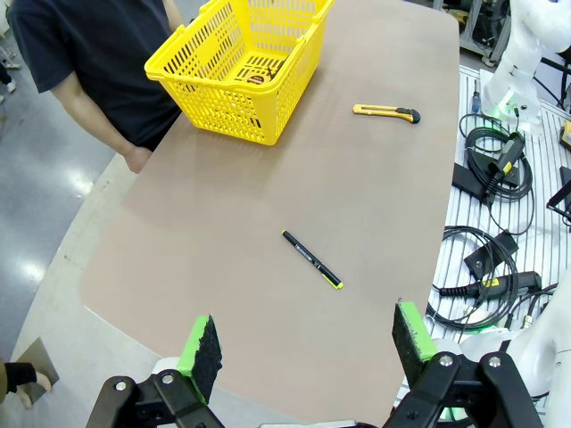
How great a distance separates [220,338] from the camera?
18.72 inches

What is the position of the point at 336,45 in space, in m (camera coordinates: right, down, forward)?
(0.136, -0.445, 0.755)

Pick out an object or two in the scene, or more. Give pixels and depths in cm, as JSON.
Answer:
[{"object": "black T-shirt", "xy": [85, 71], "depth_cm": 60.1}, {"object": "long yellow-and-black utility knife", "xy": [385, 112], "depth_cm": 63.3}, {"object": "yellow slotted plastic shopping basket", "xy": [234, 85], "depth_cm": 44.5}]

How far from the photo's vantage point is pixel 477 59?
2013mm

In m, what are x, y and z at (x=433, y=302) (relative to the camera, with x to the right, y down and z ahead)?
(0.306, 0.178, 0.602)

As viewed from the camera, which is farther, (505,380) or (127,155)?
(127,155)

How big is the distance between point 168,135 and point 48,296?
1457 mm

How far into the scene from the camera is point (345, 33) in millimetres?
780

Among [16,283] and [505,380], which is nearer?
[505,380]

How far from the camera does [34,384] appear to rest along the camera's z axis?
119.5cm

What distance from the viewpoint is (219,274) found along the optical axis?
1.713ft

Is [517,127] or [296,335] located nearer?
[296,335]

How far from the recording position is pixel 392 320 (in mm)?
467

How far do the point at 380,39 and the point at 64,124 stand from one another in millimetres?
2410

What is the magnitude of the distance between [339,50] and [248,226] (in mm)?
523

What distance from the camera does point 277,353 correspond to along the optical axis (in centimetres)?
46.0

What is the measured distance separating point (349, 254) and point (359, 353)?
0.16 meters

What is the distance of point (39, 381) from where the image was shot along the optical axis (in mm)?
1168
